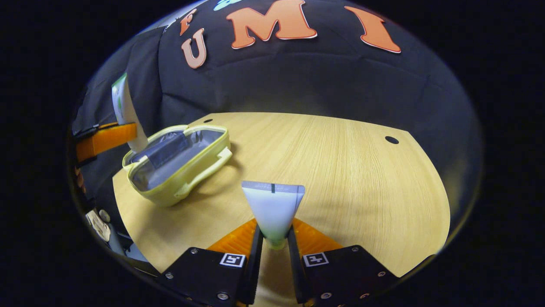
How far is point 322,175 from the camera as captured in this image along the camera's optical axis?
28.3 cm

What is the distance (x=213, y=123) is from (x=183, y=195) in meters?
0.512

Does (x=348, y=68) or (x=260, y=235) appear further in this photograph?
(x=348, y=68)

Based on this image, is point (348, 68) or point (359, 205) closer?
point (359, 205)

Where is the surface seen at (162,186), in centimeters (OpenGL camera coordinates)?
(-19.1, -6.1, -17.9)

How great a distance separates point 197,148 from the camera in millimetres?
412

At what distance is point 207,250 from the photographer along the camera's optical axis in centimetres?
6.3

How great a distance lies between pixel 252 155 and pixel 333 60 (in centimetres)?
45.9

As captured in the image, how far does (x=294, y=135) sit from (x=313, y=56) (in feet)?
1.136

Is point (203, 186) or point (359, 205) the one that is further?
point (203, 186)

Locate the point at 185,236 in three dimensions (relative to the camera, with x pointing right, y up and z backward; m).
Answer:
(-0.161, -0.170, -0.173)

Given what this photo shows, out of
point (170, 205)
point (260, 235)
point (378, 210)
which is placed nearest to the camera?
point (260, 235)

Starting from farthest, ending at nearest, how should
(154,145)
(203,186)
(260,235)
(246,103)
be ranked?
(246,103) > (154,145) > (203,186) > (260,235)

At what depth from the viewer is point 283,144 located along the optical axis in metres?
0.401

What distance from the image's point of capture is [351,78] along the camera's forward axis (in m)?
0.368

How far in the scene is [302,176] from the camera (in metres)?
0.286

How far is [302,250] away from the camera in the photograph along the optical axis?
0.073 metres

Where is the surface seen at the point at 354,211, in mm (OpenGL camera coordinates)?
(145, -114, -196)

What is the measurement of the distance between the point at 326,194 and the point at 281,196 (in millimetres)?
190

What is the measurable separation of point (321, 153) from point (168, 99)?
1.123 metres

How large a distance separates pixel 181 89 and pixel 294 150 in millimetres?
958

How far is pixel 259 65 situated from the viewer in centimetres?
47.6

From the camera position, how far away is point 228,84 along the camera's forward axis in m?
0.607
